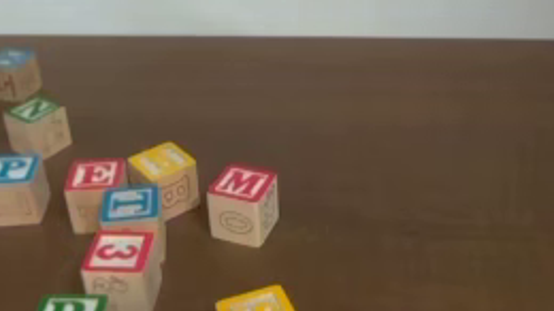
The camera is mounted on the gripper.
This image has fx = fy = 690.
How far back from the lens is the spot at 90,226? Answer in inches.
15.5 in from the camera.
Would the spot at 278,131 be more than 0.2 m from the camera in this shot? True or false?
true
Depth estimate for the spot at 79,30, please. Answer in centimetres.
65.1 cm from the camera.
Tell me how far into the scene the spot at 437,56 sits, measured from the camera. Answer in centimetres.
Estimated at 58.2 cm.
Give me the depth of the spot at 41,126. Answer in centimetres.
I'd say 45.8 cm.
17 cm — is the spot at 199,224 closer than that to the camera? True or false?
false
